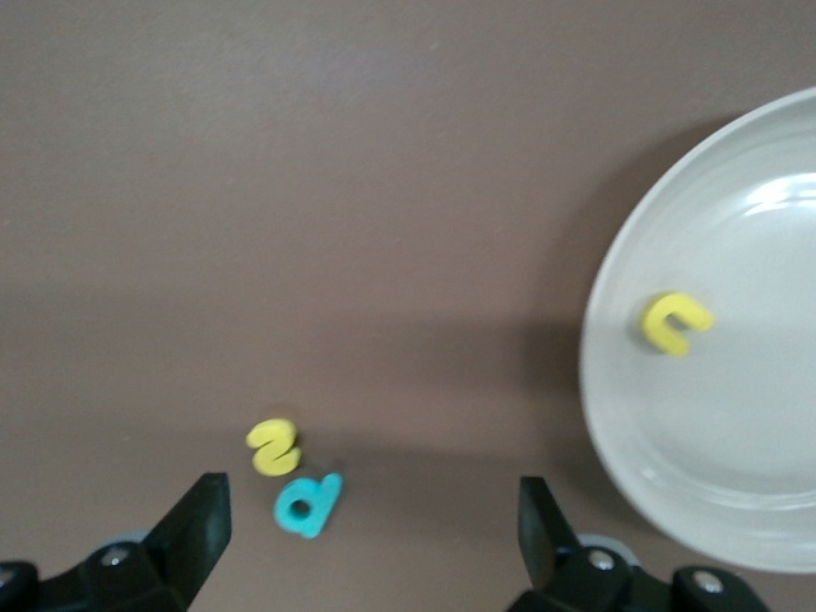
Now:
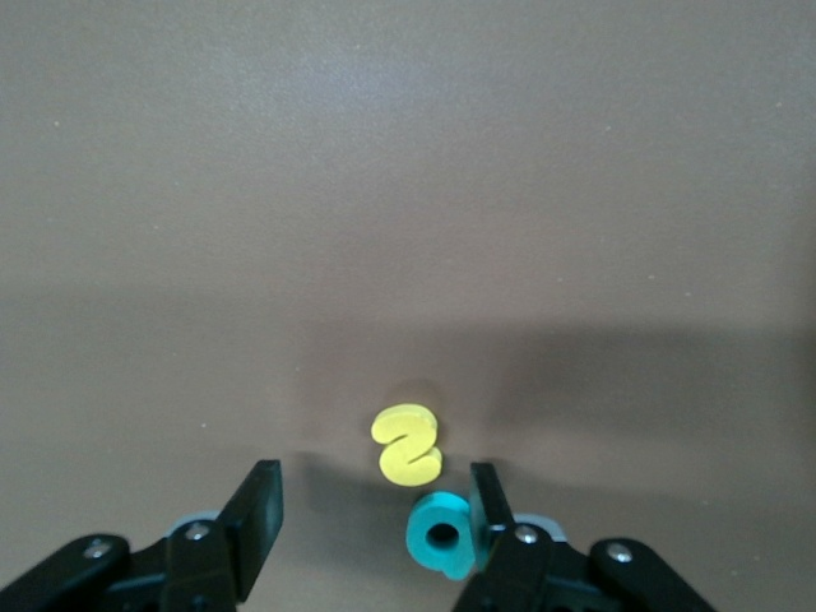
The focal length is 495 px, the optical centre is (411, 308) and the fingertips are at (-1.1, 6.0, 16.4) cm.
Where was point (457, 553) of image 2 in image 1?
[310, 520]
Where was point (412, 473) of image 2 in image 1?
[276, 467]
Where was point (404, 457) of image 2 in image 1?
[271, 456]
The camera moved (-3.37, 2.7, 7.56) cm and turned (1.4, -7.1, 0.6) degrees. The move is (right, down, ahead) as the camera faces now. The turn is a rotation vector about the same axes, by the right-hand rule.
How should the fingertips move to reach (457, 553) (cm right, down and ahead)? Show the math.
Match in image 1: (310, 520)
Lens distortion: small
Without the rotation = (310, 520) rotated by (-1.4, 7.1, -0.6) degrees = (374, 531)
Disparity in x = 374 - 457 = -83 px
Pixels from centre = 374 - 411 = -37 px
Depth = (focal length * move right - pixels from centre * move ahead) / disparity = (495 * (-3.37) - (-37) * 7.56) / (-83) = (-1668.15 - (-279.72)) / (-83) = -1388.43 / (-83) = 16.7 cm
Right of the camera = (x - centre x) * depth / focal length = (457 - 411) * 16.7 / 495 = 1.6 cm
Down from the camera = (y - centre y) * depth / focal length = (553 - 308) * 16.7 / 495 = 8.3 cm
Offset = (right, down, depth) - fingertips = (1.6, 8.3, 16.7) - (-1.1, 6.0, 16.4) = (2.7, 2.3, 0.3) cm
Between the fingers? no
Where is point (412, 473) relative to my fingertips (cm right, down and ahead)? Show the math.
Match in image 1: (276, 467)
Lens distortion: small
Without the rotation = (276, 467) rotated by (-1.4, 7.1, -0.6) degrees = (341, 477)
Disparity in x = 341 - 412 = -71 px
Pixels from centre = 341 - 411 = -70 px
Depth = (focal length * move right - pixels from centre * move ahead) / disparity = (495 * (-3.37) - (-70) * 7.56) / (-71) = (-1668.15 - (-529.2)) / (-71) = -1138.95 / (-71) = 16.0 cm
Right of the camera = (x - centre x) * depth / focal length = (412 - 411) * 16.0 / 495 = 0.0 cm
Down from the camera = (y - centre y) * depth / focal length = (473 - 308) * 16.0 / 495 = 5.3 cm
Offset = (right, down, depth) - fingertips = (0.0, 5.3, 16.0) - (-1.1, 6.0, 16.4) = (1.1, -0.7, -0.4) cm
Between the fingers? yes
